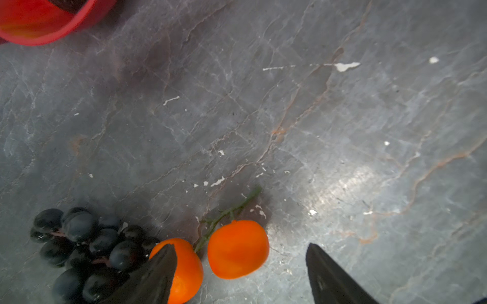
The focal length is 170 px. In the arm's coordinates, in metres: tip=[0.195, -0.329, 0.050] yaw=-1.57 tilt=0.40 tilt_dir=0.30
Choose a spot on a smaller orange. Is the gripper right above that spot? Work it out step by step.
Smaller orange: pixel (239, 242)
Where the gripper would land: (243, 237)
Error right in the image ~ -0.002 m
Error up in the image ~ -0.002 m
Image right, in the arm's axes = (cos(yaw), sin(yaw)) = (cos(-1.57), sin(-1.57)) = (0.001, -1.000)
Image up, in the arm's axes = (-sin(yaw), cos(yaw)) = (1.000, 0.001)
Move = error right * image right + error up * image up = -0.002 * (0.001, -1.000) + (-0.002) * (1.000, 0.001) = (-0.002, 0.002) m
Goal = tip + move = (0.195, -0.329) + (-0.002, 0.002) = (0.193, -0.327) m
Distance to move = sqrt((-0.002)**2 + 0.002**2) = 0.003 m
Lined up (within 0.02 m)? 0.003 < 0.02, so yes
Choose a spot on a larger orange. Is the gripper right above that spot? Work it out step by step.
Larger orange: pixel (188, 274)
Where the gripper would land: (243, 237)
Error right in the image ~ -0.037 m
Error up in the image ~ -0.027 m
Image right, in the arm's axes = (cos(yaw), sin(yaw)) = (cos(-1.57), sin(-1.57)) = (0.001, -1.000)
Image up, in the arm's axes = (-sin(yaw), cos(yaw)) = (1.000, 0.001)
Move = error right * image right + error up * image up = -0.037 * (0.001, -1.000) + (-0.027) * (1.000, 0.001) = (-0.027, 0.037) m
Goal = tip + move = (0.195, -0.329) + (-0.027, 0.037) = (0.168, -0.292) m
Distance to move = sqrt((-0.027)**2 + 0.037**2) = 0.046 m
Lined up (within 0.02 m)? 0.046 >= 0.02, so no
